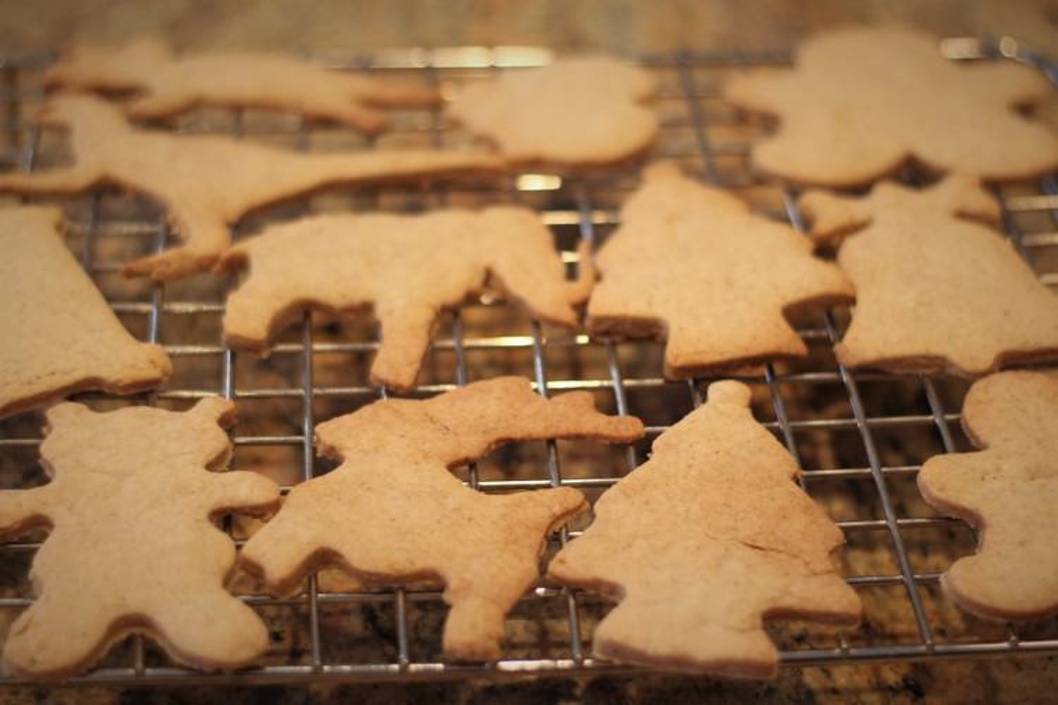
Prompt: How long is the reindeer cookie at pixel column 432, row 504 physically?
Response: It measures roughly 0.085 m.

